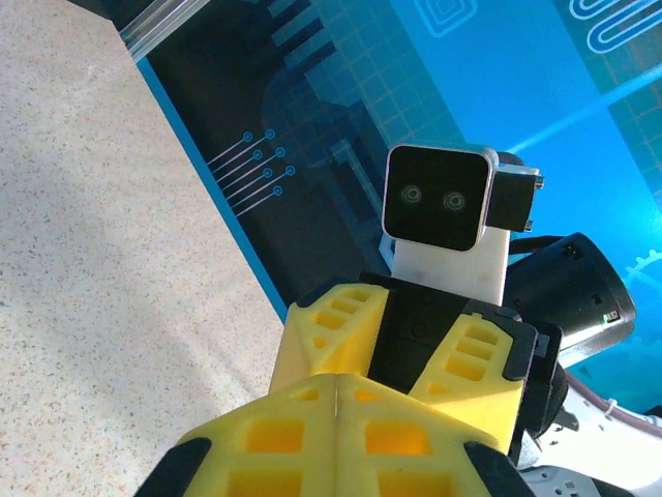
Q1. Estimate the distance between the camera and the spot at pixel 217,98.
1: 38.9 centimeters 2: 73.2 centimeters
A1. 2

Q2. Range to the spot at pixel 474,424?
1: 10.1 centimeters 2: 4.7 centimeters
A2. 1

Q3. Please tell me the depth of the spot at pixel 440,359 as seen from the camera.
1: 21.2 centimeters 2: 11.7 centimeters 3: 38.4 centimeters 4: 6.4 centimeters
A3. 2

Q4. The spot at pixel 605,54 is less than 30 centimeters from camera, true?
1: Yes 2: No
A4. 2

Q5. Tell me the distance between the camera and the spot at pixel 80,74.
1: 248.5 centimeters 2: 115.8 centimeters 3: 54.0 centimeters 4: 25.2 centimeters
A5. 3

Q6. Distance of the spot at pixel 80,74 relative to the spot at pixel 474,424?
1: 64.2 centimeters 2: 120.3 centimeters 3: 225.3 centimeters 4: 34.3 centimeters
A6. 1

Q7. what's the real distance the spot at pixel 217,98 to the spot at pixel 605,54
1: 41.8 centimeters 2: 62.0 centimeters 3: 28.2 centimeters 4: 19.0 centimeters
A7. 2

